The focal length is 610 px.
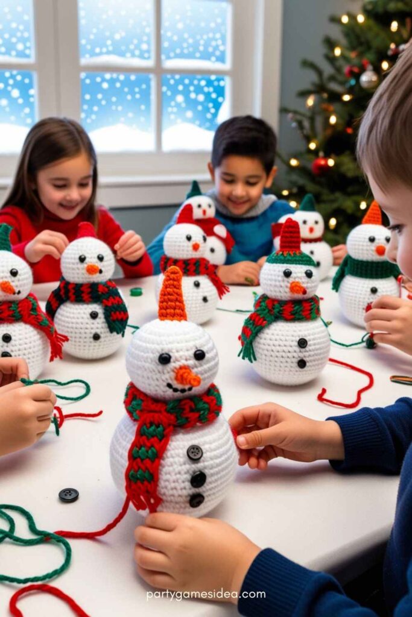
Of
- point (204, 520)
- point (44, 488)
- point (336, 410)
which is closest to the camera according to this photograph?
point (204, 520)

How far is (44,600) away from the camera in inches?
17.7

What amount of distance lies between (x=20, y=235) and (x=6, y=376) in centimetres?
87

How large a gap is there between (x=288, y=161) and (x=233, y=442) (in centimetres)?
211

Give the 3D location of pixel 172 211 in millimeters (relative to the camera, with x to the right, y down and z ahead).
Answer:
(-139, -397, 2484)

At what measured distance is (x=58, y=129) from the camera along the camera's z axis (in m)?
1.50

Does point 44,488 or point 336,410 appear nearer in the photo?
point 44,488

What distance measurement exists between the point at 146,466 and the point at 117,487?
0.06m

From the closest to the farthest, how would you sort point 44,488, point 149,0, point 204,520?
point 204,520
point 44,488
point 149,0

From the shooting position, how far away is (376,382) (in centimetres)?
84

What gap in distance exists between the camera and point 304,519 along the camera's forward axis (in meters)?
0.55

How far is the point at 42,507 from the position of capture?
21.9 inches

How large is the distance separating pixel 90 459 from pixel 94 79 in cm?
195

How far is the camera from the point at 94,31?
223cm

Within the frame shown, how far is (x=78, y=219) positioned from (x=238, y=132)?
49cm

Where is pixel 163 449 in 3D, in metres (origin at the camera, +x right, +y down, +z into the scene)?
(-0.03, 0.11, 0.49)

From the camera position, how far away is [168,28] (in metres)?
2.35

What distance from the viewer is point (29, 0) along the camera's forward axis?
2086 mm

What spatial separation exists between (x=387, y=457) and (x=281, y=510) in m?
0.14

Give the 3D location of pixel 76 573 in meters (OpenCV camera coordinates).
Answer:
(-0.10, 0.21, 0.48)

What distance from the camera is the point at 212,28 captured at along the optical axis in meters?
2.42

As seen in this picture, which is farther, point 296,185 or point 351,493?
point 296,185

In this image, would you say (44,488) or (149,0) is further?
(149,0)
